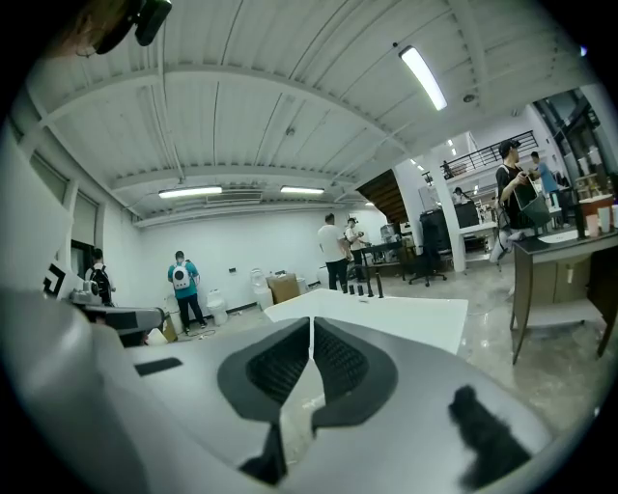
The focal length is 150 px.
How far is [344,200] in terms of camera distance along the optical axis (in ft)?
16.762

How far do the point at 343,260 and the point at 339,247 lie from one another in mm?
265

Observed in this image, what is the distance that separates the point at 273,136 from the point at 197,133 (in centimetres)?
113.9

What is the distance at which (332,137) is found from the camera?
7.435 ft

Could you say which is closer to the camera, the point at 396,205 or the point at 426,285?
the point at 426,285

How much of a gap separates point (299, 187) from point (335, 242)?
1.670m

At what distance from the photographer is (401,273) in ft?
11.273

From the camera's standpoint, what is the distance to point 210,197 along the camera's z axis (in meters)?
2.809

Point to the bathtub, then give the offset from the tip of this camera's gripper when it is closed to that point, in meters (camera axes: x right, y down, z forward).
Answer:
(396,316), offset (0.617, 0.452, 0.807)

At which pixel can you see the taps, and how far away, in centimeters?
(379, 288), 103.8 centimeters

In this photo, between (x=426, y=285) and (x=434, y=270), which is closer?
(x=426, y=285)

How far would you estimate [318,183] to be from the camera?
13.328 feet

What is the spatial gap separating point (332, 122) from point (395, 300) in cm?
257.4

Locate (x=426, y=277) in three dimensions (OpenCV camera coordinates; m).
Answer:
(2.118, 0.559, 2.278)

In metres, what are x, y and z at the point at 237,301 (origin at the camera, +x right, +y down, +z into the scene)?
(-1.988, 1.438, 3.488)

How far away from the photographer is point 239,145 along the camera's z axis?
1.926 meters

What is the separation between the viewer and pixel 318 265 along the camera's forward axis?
4909mm

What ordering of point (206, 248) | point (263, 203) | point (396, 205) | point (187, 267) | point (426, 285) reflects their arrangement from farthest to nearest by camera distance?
point (396, 205)
point (263, 203)
point (206, 248)
point (187, 267)
point (426, 285)

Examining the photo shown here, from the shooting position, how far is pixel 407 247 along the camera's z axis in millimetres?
2790
